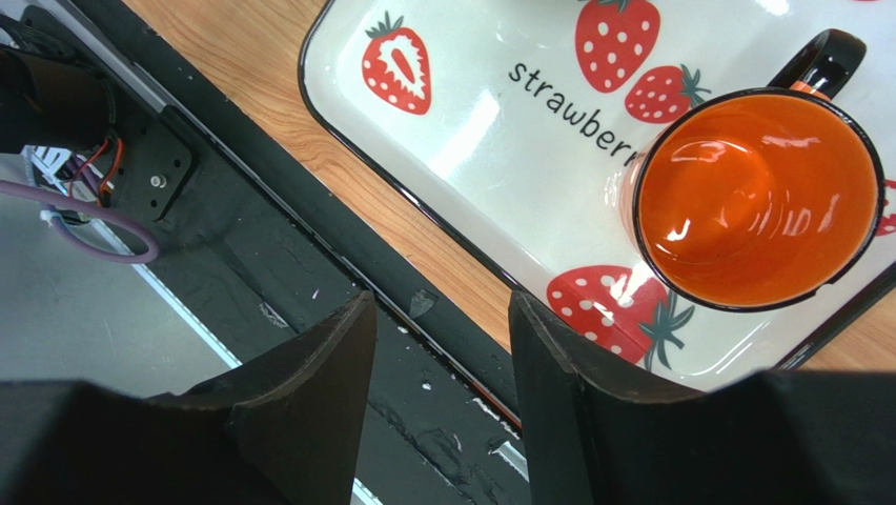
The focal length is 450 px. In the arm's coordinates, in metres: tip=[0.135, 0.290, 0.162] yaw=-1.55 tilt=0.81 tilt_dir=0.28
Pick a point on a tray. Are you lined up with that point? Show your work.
Tray: at (505, 158)
Going straight down, the gripper lands at: (503, 253)
Gap right in the picture ≈ 0.000 m
Gap up in the picture ≈ 0.060 m
Picture right, in the arm's axes = (cos(yaw), sin(yaw)) = (cos(-1.55), sin(-1.55)) = (0.021, -1.000)
Picture up, in the arm's axes = (-sin(yaw), cos(yaw)) = (1.000, 0.021)
Move = gap right * picture right + gap up * picture up = 0.000 * (0.021, -1.000) + 0.060 * (1.000, 0.021) = (0.060, 0.001) m
New position = tip + move = (0.135, 0.290) + (0.060, 0.001) = (0.195, 0.291) m
Distance to move = sqrt(0.060^2 + 0.001^2) = 0.060 m
Lined up (within 0.02 m)? 0.060 >= 0.02, so no
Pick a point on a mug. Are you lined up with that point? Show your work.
Mug: at (751, 207)
Going straight down, the gripper lands at: (503, 253)
Gap right in the picture ≈ 0.138 m
Gap up in the picture ≈ 0.028 m
Picture right, in the arm's axes = (cos(yaw), sin(yaw)) = (cos(-1.55), sin(-1.55)) = (0.021, -1.000)
Picture up, in the arm's axes = (-sin(yaw), cos(yaw)) = (1.000, 0.021)
Move = gap right * picture right + gap up * picture up = 0.138 * (0.021, -1.000) + 0.028 * (1.000, 0.021) = (0.031, -0.137) m
New position = tip + move = (0.135, 0.290) + (0.031, -0.137) = (0.166, 0.153) m
Distance to move = sqrt(0.031^2 + (-0.137)^2) = 0.140 m
Lined up (within 0.02 m)? 0.140 >= 0.02, so no
